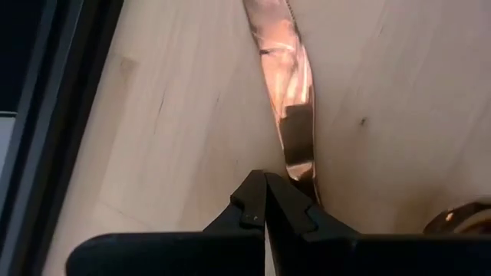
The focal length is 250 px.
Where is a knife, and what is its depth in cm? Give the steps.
Pixel: (285, 64)
Edge pixels: (272, 104), (313, 94)
Apparent size = √((313 − 272)² + (104 − 94)²) = 42 px
Real size ≈ 1.6 cm
Depth = focal length × real size / apparent size = 250 × 1.6 / 42 = 9.5 cm
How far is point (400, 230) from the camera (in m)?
0.09
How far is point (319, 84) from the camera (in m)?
0.09
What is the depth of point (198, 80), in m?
0.10
